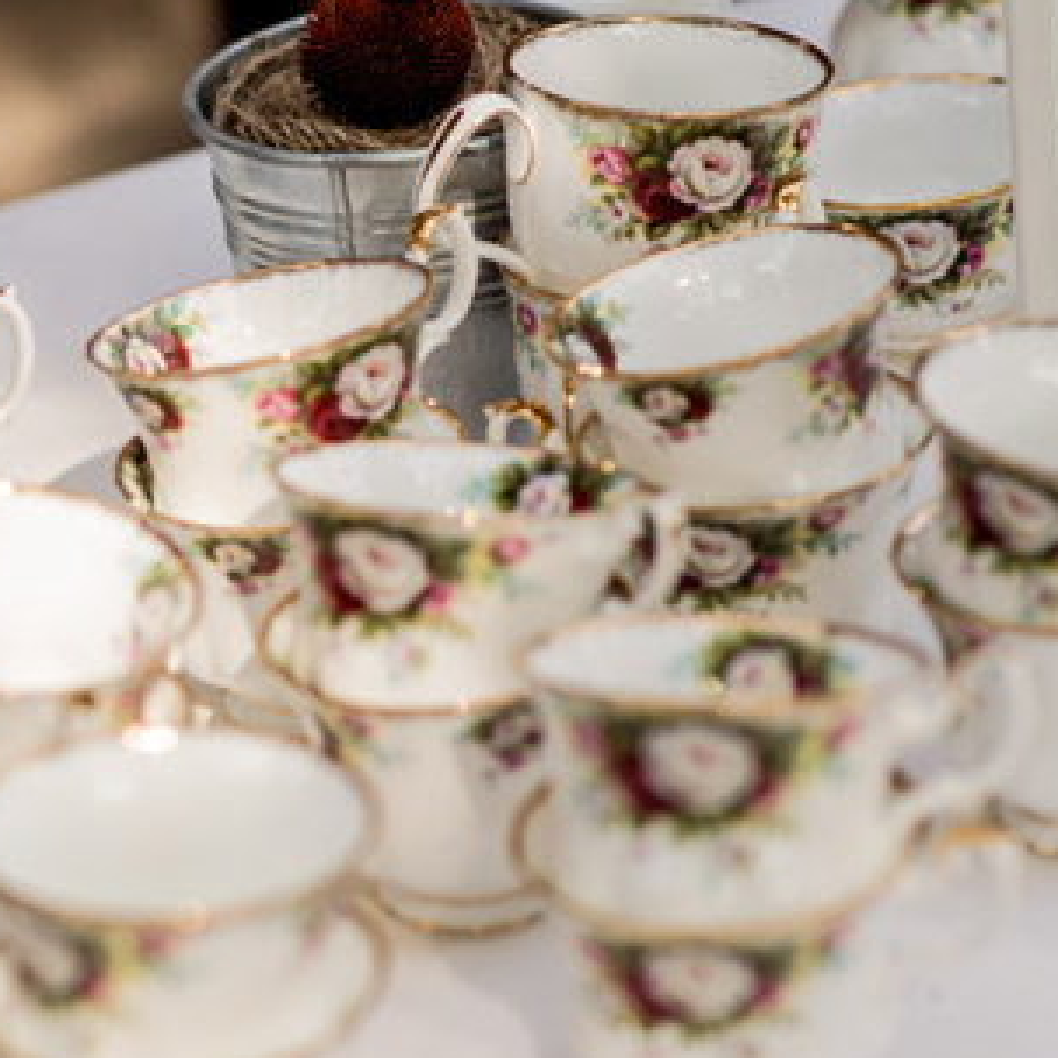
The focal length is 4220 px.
How much is the width of the metal bucket seen at <361, 218>, in cm?
10.1 cm
How much length does the rose pattern teacup seen at <745, 759> have, in cm?
9.6 cm
Length of the gold-rimmed teacup seen at <640, 137> (longest side), in cm?
10.7 cm
